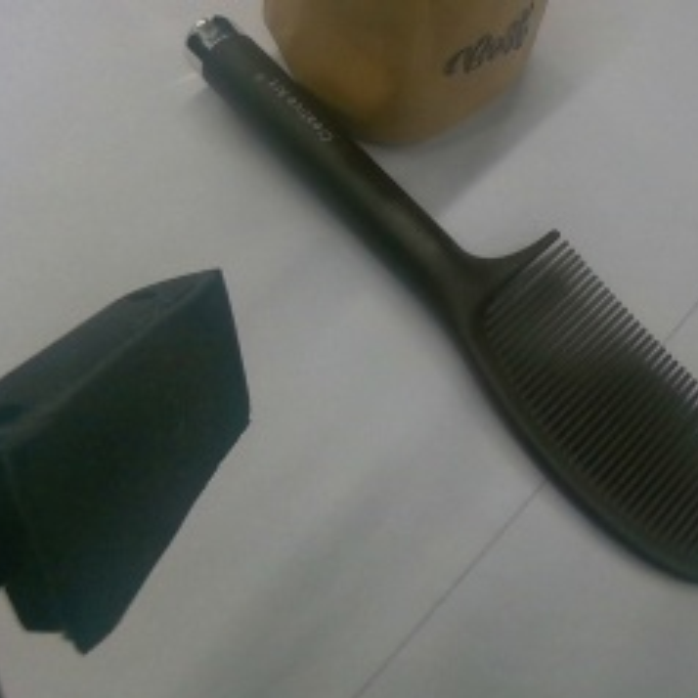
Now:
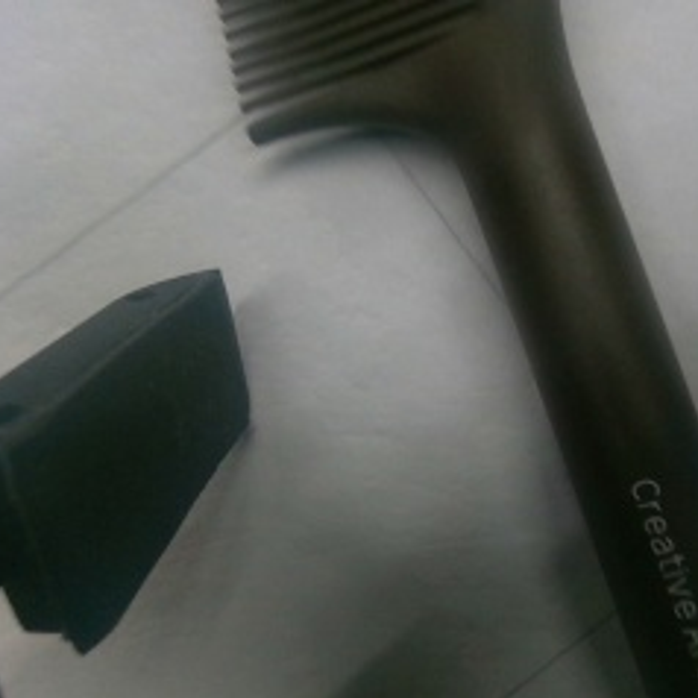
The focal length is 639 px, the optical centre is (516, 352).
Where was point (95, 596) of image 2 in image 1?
on the gripper
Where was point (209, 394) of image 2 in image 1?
on the gripper
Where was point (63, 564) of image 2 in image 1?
on the gripper
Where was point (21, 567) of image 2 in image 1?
on the gripper
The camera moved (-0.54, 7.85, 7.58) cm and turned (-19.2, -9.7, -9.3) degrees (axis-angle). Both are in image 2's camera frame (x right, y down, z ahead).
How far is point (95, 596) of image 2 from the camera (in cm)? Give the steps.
In image 1: it moves with the camera, so can't triangulate
Depth by eye ≈ 5.9 cm
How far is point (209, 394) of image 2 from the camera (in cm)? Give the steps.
In image 1: it moves with the camera, so can't triangulate
Depth by eye ≈ 7.5 cm
